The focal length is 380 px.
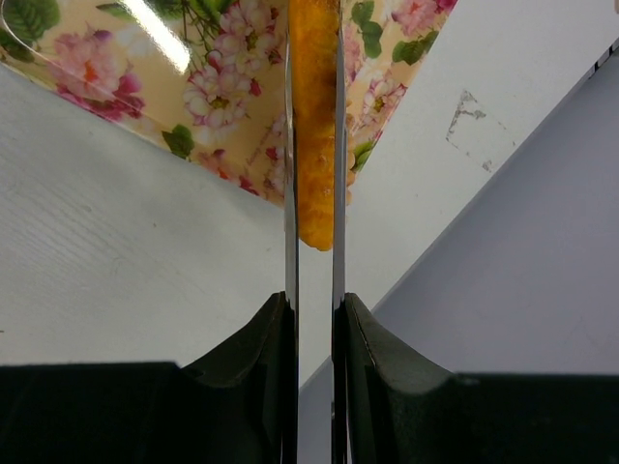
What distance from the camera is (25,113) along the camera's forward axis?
172mm

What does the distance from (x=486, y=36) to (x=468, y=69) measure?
0.030m

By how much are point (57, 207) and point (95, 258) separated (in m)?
0.035

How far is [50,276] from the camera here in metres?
0.203

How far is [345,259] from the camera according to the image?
321mm

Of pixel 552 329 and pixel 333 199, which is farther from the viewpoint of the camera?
pixel 552 329

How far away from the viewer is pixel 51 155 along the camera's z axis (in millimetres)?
183

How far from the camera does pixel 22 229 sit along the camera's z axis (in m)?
0.188

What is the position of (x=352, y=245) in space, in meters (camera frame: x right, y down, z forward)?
(0.029, 0.006, 0.319)

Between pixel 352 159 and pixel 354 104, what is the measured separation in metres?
0.038

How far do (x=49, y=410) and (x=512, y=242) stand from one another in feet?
1.383

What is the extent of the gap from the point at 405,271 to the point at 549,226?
15.7 cm

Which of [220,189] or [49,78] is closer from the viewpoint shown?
[49,78]

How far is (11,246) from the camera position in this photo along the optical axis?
18.8cm

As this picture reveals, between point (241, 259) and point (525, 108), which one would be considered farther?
point (525, 108)

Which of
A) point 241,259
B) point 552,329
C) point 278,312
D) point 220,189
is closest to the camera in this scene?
point 278,312

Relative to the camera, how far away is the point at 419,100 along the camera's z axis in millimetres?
298

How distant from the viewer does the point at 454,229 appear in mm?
420

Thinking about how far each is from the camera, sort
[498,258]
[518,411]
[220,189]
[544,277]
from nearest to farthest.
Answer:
[518,411] < [220,189] < [544,277] < [498,258]

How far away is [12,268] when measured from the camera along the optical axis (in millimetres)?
192

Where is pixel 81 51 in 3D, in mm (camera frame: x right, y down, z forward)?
(-108, -86, 173)

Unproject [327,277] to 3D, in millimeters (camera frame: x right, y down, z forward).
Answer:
(8, 33, 317)

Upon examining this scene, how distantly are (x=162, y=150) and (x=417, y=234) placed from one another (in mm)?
241
